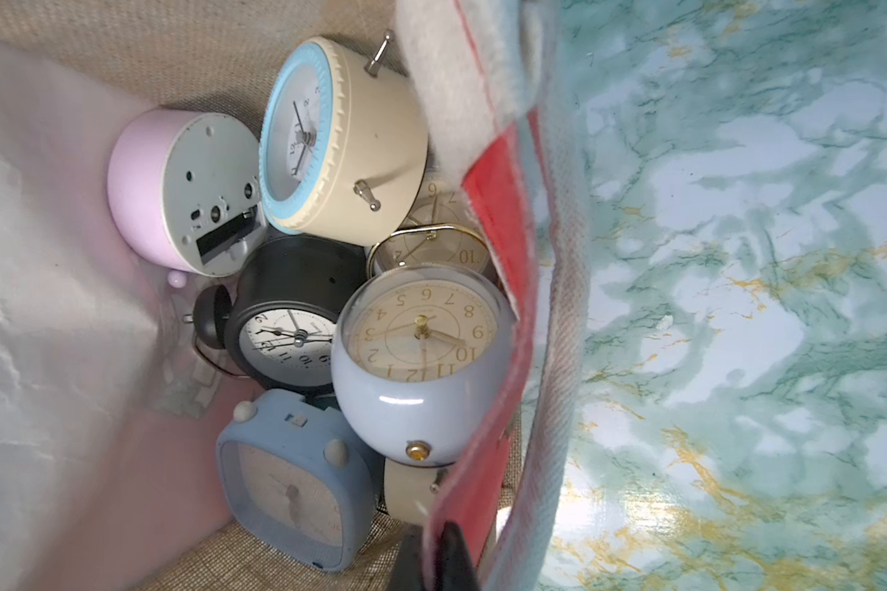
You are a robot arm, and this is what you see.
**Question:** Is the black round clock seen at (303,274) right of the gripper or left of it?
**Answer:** Left

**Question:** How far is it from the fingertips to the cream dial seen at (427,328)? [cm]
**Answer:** 10.5cm

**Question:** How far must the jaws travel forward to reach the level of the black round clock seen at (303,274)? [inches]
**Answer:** 6.0in

